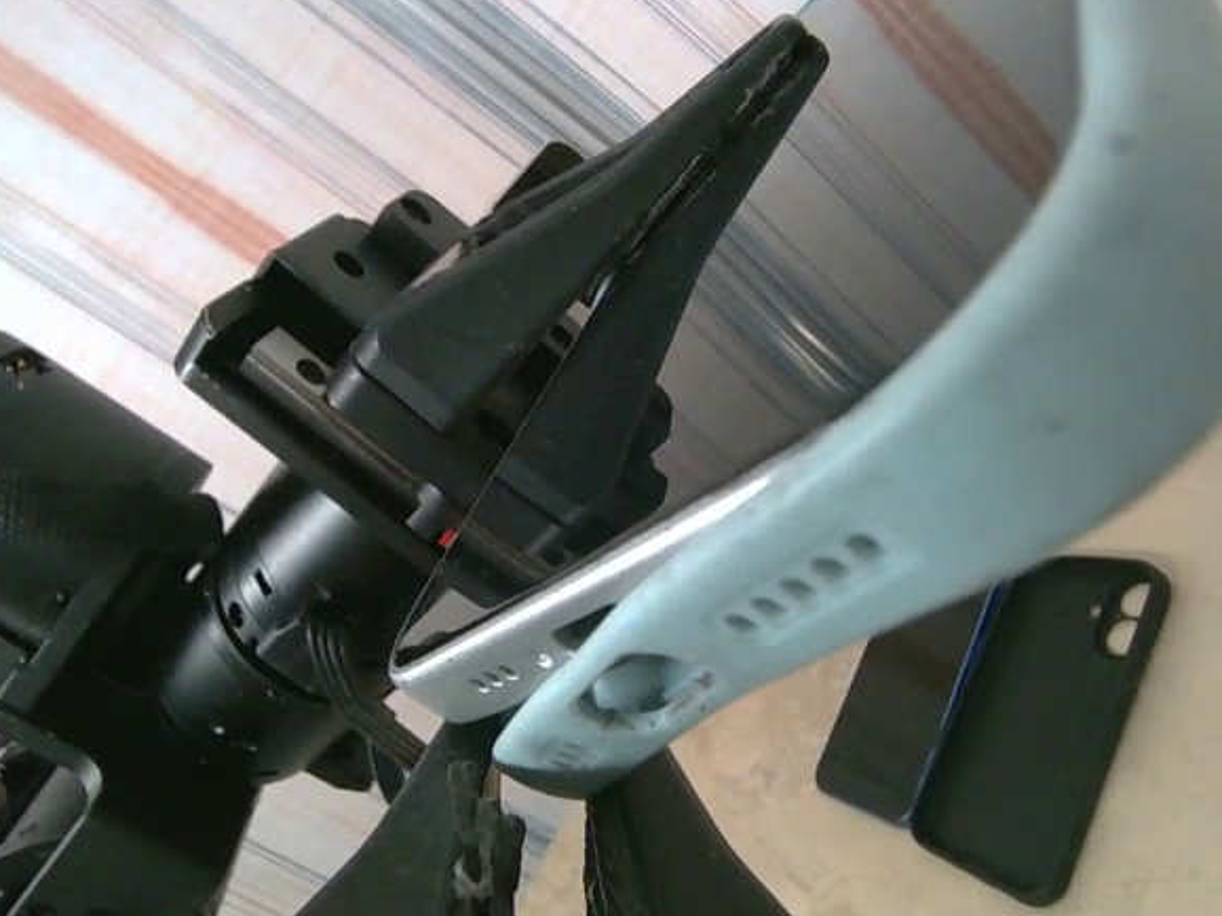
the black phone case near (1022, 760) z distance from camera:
14.0 in
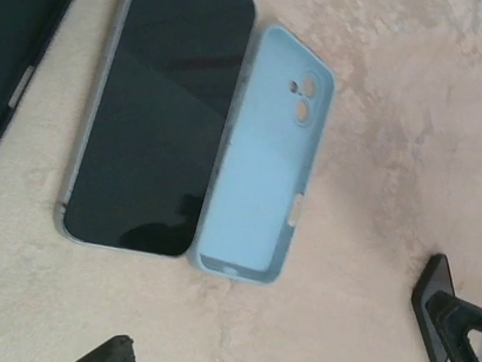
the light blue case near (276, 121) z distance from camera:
11.3 in
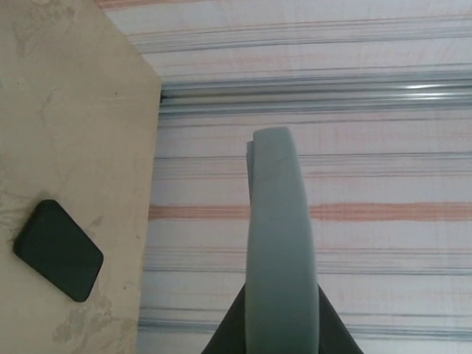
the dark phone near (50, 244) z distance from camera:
16.5 in
